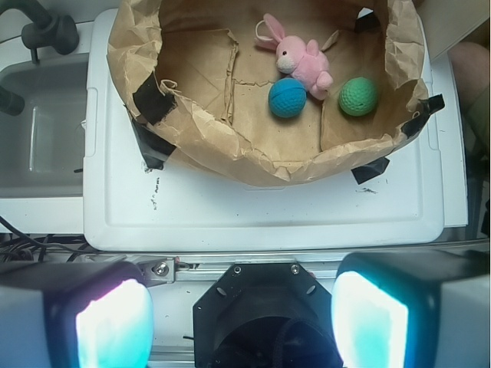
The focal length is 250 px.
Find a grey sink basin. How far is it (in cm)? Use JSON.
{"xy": [38, 129], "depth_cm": 34.2}
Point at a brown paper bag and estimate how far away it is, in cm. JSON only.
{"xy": [231, 146], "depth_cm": 16.2}
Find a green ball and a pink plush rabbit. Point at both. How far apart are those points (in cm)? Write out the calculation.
Green ball: pixel (357, 96), depth ~ 25.3 cm
Pink plush rabbit: pixel (301, 60), depth ~ 26.1 cm
Difference across the image ~ 7.0 cm
Depth difference = 26.1 - 25.3 = 0.8 cm
Distance = sqrt(difference across the image**2 + depth difference**2) = sqrt(7.0**2 + 0.8**2) = 7.0 cm
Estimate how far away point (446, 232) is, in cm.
27.4
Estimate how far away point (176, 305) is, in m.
0.276
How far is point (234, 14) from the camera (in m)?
0.284
